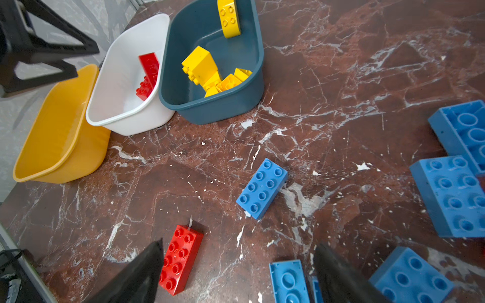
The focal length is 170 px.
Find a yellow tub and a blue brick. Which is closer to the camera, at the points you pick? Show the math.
Yellow tub: at (56, 144), depth ≈ 38.9 cm
Blue brick: at (258, 195), depth ≈ 19.6 cm
Depths: 19.6 < 38.9
Closer: blue brick
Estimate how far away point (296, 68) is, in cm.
27.5
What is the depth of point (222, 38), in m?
0.364
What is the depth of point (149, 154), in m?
0.313
